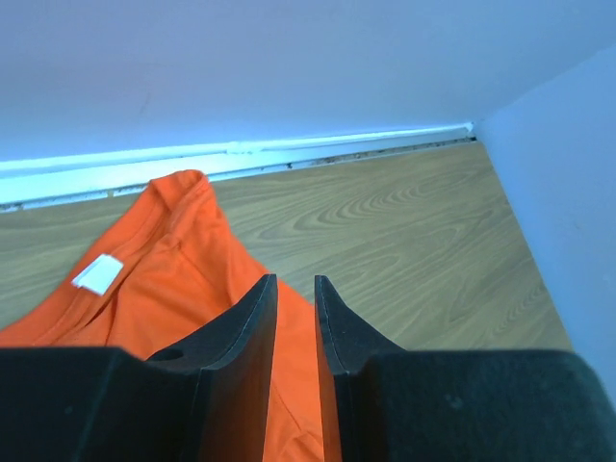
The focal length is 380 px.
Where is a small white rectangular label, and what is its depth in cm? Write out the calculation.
Location: (103, 269)
Edges: (87, 288), (111, 256)
Span in the image = sqrt((111 - 87)^2 + (288 - 256)^2) = 40 px
Physical span ≈ 2.8 cm
Depth = focal length * physical span / span in the image = 380 * 2.8 / 40 = 26.6 cm
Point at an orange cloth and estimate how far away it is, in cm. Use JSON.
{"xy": [187, 271], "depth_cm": 31.8}
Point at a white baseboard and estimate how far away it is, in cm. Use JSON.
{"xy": [67, 178], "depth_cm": 29.7}
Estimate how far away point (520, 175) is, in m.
0.72
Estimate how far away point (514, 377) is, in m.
0.03
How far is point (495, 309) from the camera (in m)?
0.58
